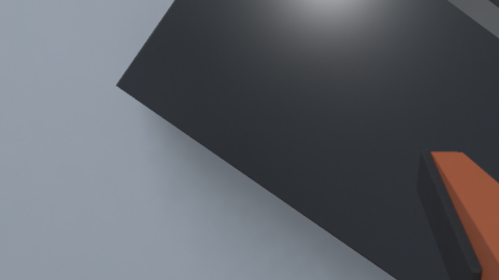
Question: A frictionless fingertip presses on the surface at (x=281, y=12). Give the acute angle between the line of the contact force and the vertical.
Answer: Around 0 deg.

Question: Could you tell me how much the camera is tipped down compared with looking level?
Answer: Around 75 deg.

